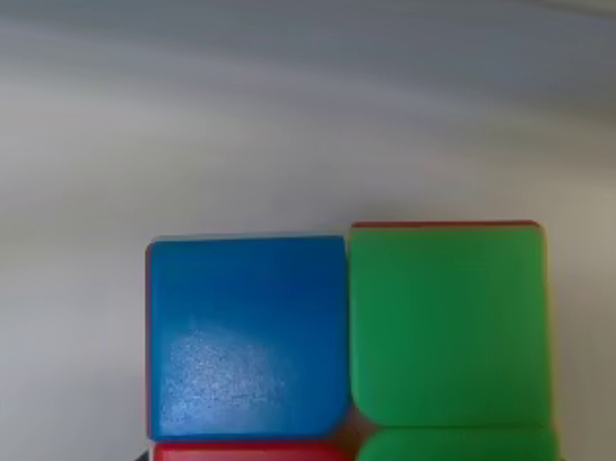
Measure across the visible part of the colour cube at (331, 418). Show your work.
Actual size ≈ 4.9 cm
Edges: (150, 421), (550, 416)
Size in the image = √((550 − 150)² + (421 − 416)²) = 400 px
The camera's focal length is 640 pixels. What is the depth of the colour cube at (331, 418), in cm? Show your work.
Depth = focal length × actual size / size in the image = 640 × 4.9 / 400 = 7.8 cm
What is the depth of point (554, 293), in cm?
17.4
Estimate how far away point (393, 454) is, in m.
0.076
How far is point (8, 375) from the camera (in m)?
0.145
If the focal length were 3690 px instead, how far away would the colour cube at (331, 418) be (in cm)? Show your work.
Depth = focal length × actual size / size in the image = 3690 × 4.9 / 400 = 45.2 cm
